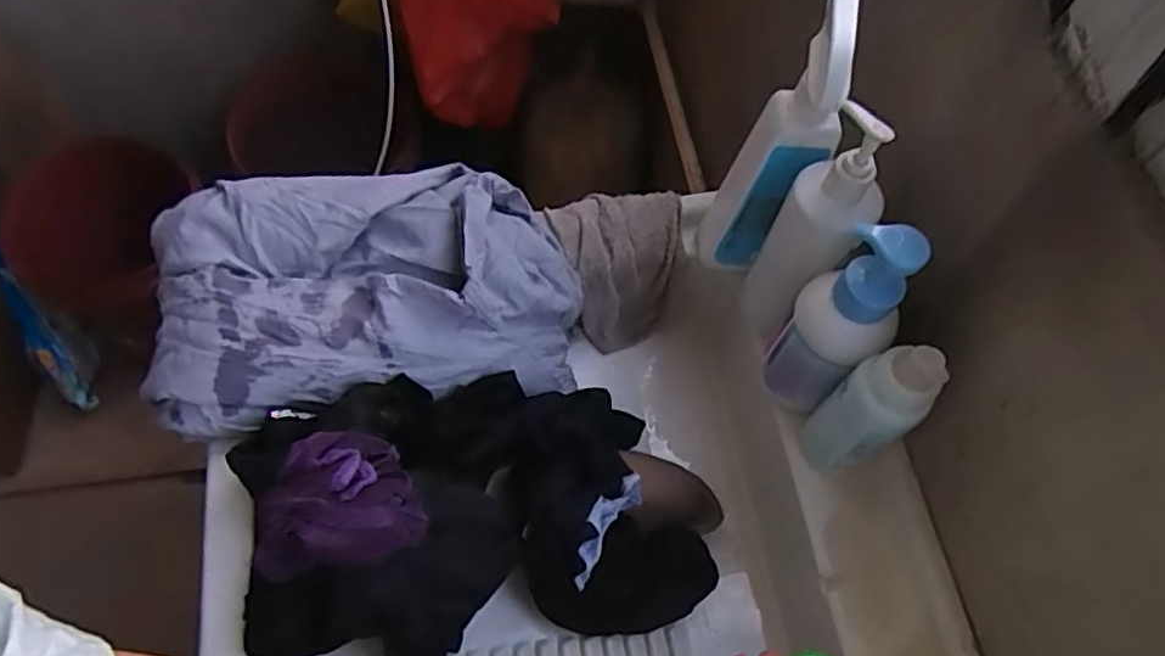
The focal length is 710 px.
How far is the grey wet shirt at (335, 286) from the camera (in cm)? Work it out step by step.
Opposite edges: (152, 352), (581, 291)
Physical size ≈ 37.3 cm
Size in pixels = √((581 - 152)² + (352 - 291)²) = 433 px
Depth = focal length · physical size / size in pixels = 710 · 37.3 / 433 = 61.2 cm
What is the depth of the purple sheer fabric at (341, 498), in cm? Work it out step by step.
Opposite edges: (255, 513), (426, 513)
Physical size ≈ 12.1 cm
Size in pixels = 426 - 255 = 171 px
Depth = focal length · physical size / size in pixels = 710 · 12.1 / 171 = 50.2 cm
